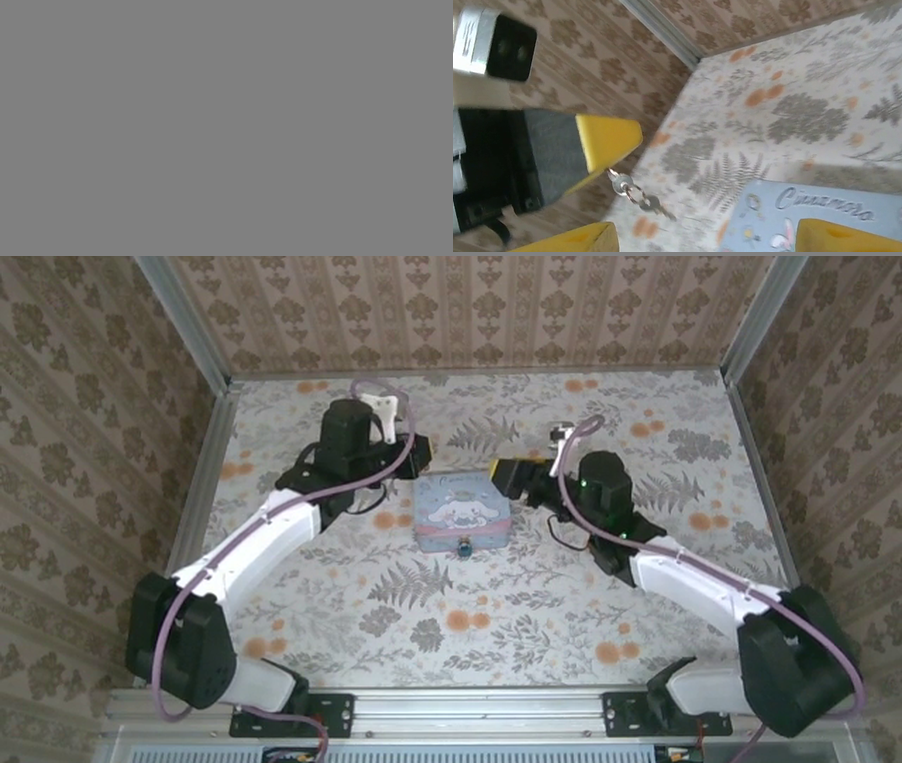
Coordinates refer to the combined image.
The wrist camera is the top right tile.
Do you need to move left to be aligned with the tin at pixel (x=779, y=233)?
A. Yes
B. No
B
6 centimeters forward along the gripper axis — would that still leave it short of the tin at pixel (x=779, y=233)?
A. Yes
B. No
A
